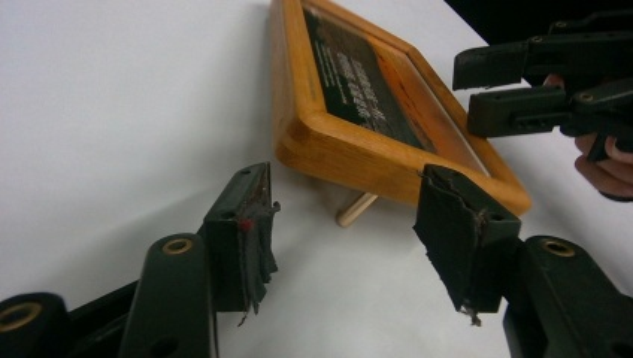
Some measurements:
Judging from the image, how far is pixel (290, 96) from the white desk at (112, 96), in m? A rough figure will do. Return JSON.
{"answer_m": 0.10}

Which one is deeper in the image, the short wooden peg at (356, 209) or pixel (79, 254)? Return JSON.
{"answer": "short wooden peg at (356, 209)"}

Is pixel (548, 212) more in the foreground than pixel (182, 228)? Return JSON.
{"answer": false}

